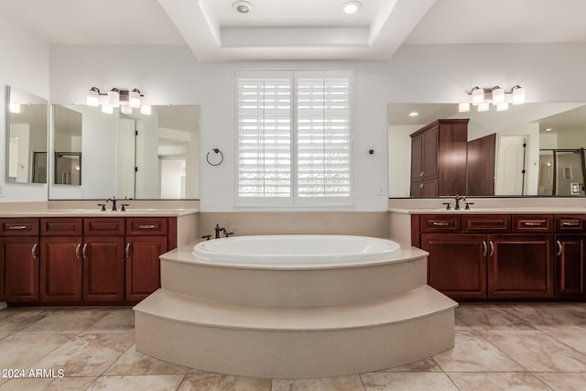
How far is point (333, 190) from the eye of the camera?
335 cm

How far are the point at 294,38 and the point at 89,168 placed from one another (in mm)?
2583

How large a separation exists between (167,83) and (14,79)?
137 centimetres

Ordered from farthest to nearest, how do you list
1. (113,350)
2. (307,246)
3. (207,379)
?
(307,246) → (113,350) → (207,379)

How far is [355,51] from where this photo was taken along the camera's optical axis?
312cm

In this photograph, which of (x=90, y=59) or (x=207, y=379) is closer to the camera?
(x=207, y=379)

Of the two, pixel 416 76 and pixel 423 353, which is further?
pixel 416 76

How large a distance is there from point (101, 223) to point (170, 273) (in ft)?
3.12

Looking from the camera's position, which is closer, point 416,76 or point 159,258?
point 159,258

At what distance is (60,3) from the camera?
2.66 meters

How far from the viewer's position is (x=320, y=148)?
3.34m

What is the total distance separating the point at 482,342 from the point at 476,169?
1.88m

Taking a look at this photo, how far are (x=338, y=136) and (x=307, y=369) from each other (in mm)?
2325

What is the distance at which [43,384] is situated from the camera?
1703 mm

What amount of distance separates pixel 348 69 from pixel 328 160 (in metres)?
1.02

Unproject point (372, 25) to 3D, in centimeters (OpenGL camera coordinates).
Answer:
(75, 161, -291)

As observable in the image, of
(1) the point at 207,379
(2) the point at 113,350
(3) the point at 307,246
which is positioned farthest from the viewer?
(3) the point at 307,246

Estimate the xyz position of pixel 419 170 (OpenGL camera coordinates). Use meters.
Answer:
(1.38, 0.27, -3.35)

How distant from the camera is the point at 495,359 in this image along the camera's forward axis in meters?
1.94

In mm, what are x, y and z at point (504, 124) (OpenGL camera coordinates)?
(2338, 788, -3389)

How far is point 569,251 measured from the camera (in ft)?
9.27

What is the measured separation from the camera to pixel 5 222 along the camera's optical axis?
2.72m

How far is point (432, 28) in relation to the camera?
3049mm
